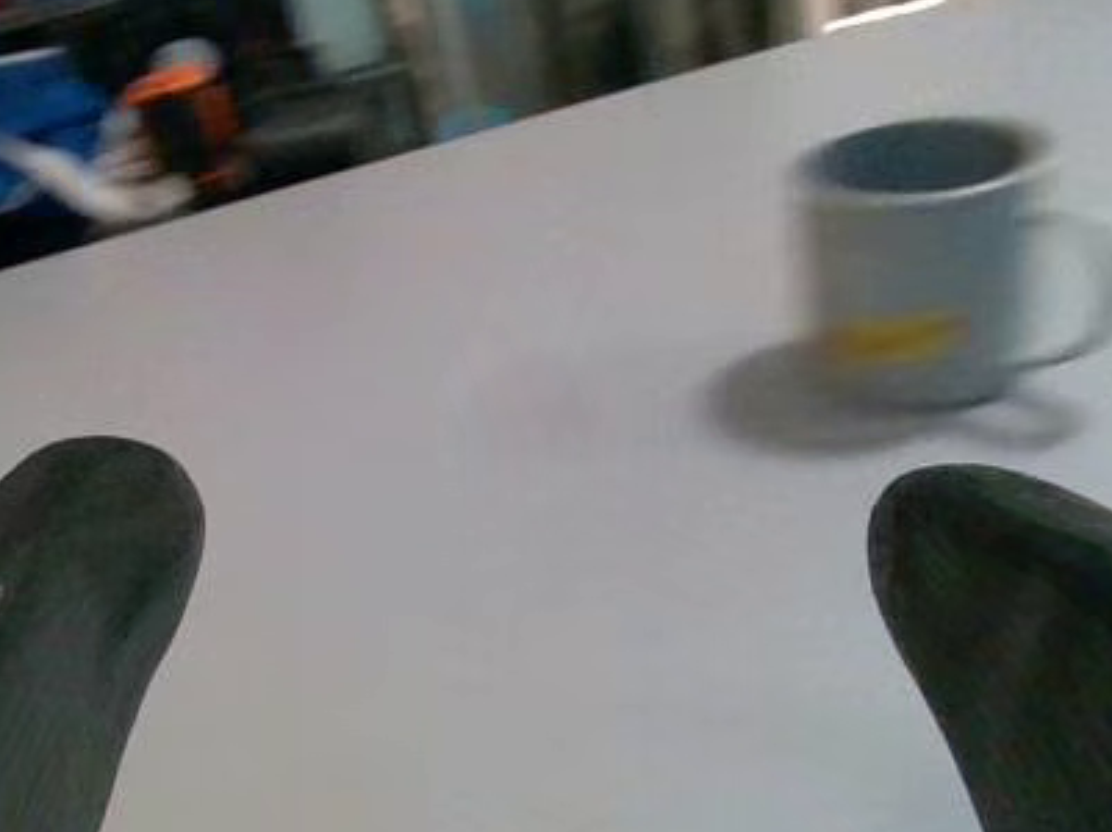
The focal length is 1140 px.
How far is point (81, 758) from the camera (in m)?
0.08
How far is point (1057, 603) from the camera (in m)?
0.08
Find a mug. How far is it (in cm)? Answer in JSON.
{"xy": [927, 259], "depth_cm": 34.4}
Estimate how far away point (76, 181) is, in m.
0.85
